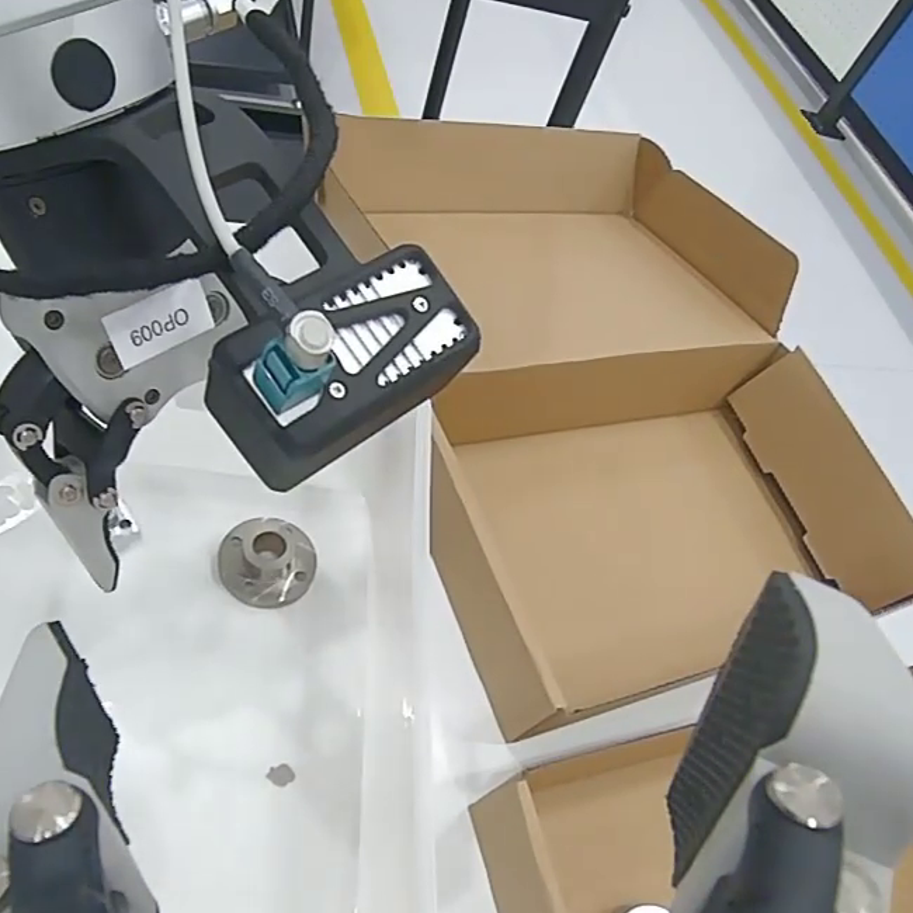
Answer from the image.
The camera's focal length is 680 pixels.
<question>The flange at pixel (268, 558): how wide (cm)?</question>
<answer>5.4</answer>
